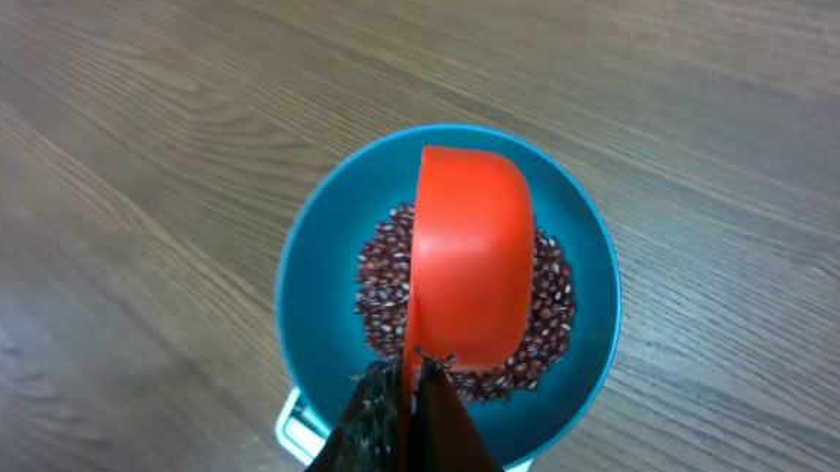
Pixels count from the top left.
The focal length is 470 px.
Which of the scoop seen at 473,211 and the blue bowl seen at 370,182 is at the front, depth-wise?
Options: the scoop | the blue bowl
the scoop

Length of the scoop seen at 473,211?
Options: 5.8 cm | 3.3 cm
5.8 cm

